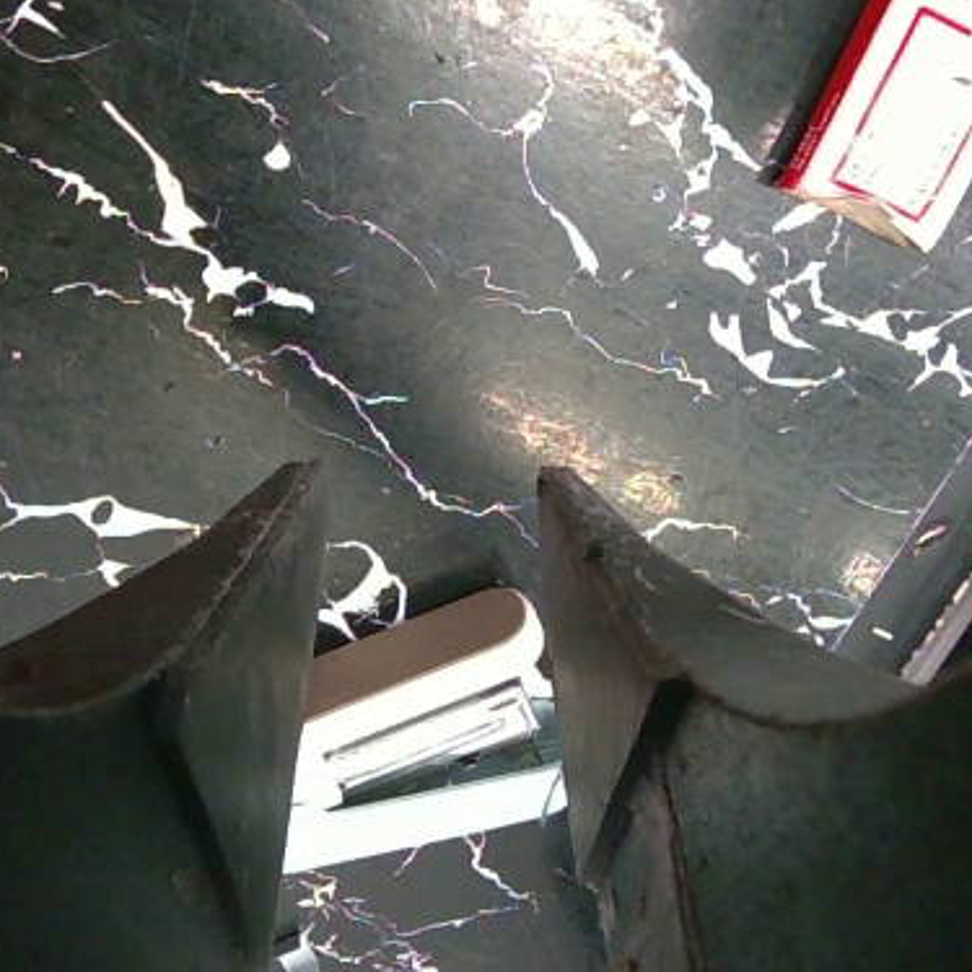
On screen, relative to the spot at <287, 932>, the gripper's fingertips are higher.
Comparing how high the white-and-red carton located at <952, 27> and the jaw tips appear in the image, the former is higher.
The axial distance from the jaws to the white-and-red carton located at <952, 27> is 12.1 cm.
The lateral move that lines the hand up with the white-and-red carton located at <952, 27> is 11.5 cm right.
